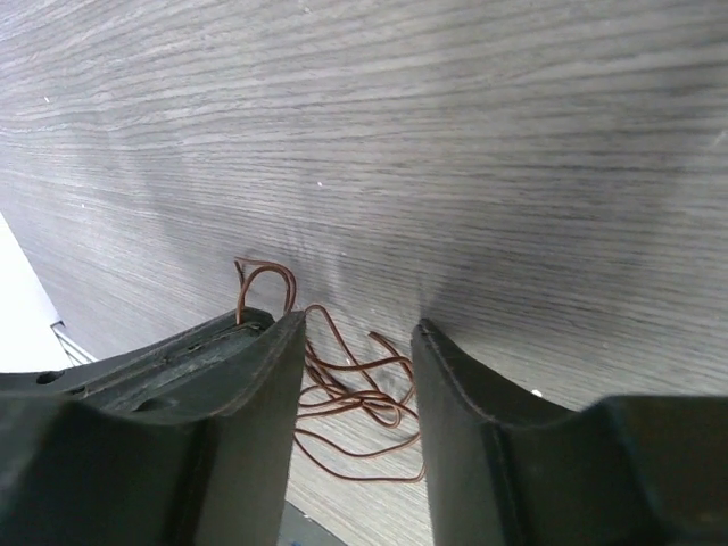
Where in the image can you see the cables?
(353, 391)

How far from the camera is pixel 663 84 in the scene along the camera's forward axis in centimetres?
8.0

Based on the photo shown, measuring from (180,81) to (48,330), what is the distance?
0.59 meters

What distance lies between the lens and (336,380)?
0.20 metres

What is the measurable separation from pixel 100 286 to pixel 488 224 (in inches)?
14.06

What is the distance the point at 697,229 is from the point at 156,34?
18.3cm

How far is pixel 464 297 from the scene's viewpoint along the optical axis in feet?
0.43

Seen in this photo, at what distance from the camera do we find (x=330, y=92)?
0.419ft

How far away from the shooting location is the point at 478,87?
0.331 ft

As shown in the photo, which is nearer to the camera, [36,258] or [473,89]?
[473,89]

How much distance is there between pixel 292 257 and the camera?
0.18m

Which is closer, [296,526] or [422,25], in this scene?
[422,25]

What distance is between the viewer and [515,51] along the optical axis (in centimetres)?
9.3

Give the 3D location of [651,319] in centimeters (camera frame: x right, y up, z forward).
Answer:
(6.5, -1.1, 10.1)

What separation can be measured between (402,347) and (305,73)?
0.314 feet

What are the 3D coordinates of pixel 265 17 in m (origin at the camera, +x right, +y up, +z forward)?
(-0.029, 0.075, 0.130)

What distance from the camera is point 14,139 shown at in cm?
32.9

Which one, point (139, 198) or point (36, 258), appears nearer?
point (139, 198)
